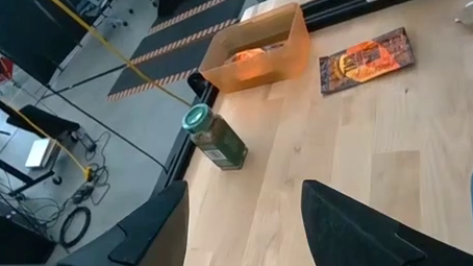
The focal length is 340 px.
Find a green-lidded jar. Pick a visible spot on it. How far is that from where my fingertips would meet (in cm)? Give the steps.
Where the fingertips would meet: at (241, 198), depth ≈ 11.0 cm
Green-lidded jar: at (215, 138), depth ≈ 46.8 cm
Forward = object depth - fingertip depth = 46.8 - 11.0 = 35.8 cm
Right of the fingertips ≈ -0.3 cm
Down from the fingertips ≈ -2.1 cm
Straight-line distance = sqrt(forward^2 + right^2 + down^2) = sqrt(35.8^2 + (-0.3)^2 + (-2.1)^2) = 35.9 cm
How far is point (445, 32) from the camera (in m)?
0.439
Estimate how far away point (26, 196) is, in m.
3.049
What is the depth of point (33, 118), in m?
2.951
